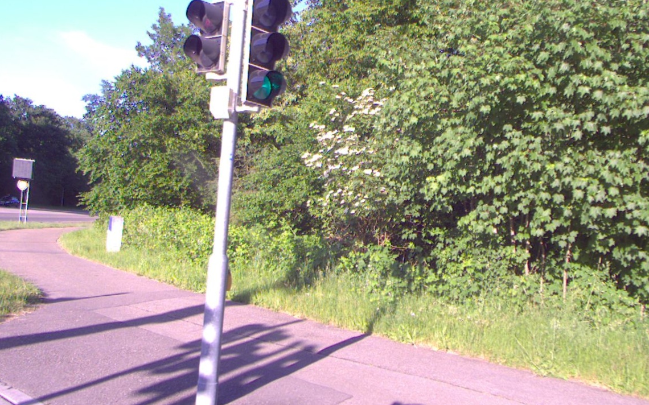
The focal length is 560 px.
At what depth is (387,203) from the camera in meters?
11.0

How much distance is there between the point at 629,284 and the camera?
8816 mm

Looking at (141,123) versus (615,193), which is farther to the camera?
(141,123)

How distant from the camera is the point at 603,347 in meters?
6.77

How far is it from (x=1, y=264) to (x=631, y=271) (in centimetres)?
1219

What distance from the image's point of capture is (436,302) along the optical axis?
876cm

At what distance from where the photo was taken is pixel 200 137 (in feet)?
77.7

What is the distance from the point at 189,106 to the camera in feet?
82.5

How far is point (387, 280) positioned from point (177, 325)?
13.3 feet

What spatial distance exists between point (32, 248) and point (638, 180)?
52.4ft

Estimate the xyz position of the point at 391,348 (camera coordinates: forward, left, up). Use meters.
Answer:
(7.06, -0.86, -1.80)

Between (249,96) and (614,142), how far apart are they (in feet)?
20.1

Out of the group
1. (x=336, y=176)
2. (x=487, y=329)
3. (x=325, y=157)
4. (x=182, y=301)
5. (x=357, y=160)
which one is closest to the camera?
(x=487, y=329)

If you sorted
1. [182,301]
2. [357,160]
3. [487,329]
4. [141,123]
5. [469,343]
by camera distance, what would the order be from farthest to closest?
[141,123]
[357,160]
[182,301]
[487,329]
[469,343]

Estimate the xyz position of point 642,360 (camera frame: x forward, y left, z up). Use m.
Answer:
(6.30, -3.64, -1.74)

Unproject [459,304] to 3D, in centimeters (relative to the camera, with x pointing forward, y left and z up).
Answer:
(903, -219, -161)

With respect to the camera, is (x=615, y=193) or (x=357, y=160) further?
(x=357, y=160)

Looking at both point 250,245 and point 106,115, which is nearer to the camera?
point 250,245

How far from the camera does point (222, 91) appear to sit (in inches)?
173

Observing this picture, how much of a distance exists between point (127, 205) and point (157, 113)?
402 cm

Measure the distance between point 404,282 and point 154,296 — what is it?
4.31 metres

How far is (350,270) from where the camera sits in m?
10.9

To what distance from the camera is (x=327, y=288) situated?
9.95m
